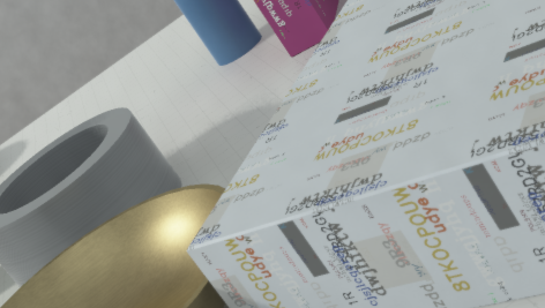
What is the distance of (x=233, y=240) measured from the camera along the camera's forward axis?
321 mm

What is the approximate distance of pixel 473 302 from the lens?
300 mm

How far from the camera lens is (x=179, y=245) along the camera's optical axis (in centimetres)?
43.3

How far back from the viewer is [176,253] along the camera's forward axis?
433 mm

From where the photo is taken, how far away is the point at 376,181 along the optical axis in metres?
0.29

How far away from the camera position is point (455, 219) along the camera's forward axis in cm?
28.4

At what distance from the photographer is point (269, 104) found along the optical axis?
1.865 ft

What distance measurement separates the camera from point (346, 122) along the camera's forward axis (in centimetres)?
34.4

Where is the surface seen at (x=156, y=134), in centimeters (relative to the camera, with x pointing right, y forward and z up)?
(-7.7, 65.0, 1.3)

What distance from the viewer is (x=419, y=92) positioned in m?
0.33
